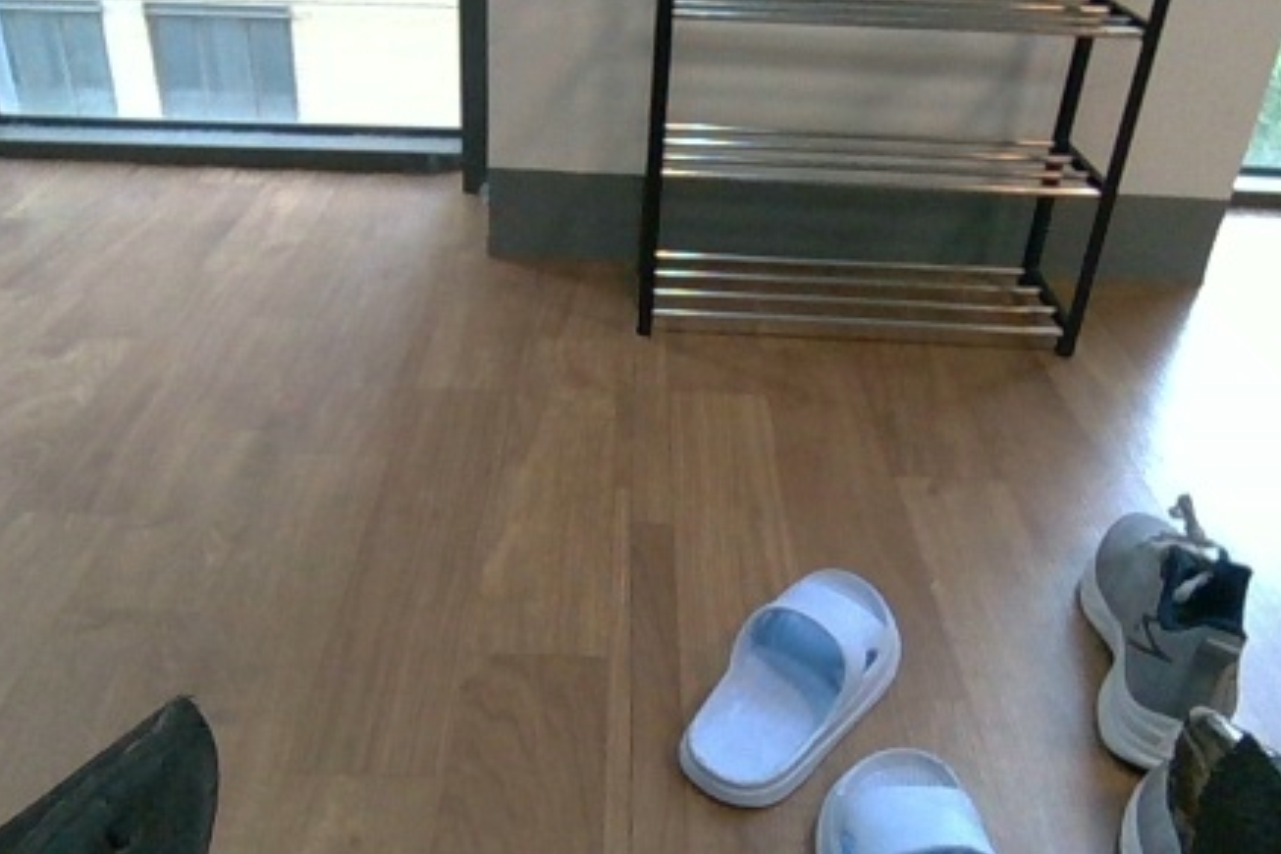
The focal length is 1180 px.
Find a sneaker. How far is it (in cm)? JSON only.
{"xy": [1161, 593], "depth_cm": 82.7}
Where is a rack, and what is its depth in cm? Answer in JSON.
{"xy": [684, 287], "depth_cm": 146.8}
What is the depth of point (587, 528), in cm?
100.2
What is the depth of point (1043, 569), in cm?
95.1
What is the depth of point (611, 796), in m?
0.755
